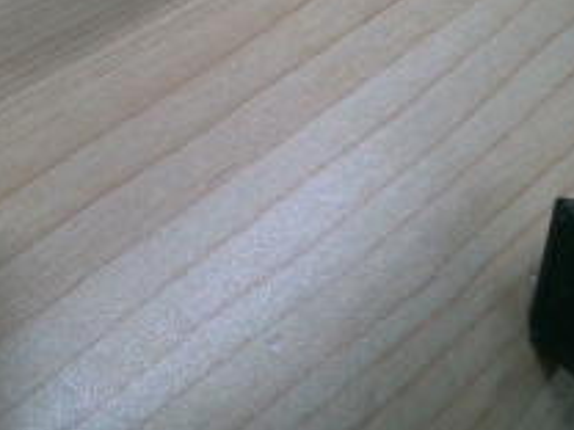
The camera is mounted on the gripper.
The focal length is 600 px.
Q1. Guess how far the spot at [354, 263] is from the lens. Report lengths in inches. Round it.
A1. Maybe 4in.

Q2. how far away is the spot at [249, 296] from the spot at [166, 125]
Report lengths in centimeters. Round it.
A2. I get 4cm.

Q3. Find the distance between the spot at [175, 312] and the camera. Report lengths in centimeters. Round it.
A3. Maybe 10cm.

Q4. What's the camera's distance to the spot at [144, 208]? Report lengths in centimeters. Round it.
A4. Somewhere near 10cm.

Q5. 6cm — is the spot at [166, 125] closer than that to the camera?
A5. no

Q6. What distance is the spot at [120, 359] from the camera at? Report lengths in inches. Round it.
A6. The depth is 4in.

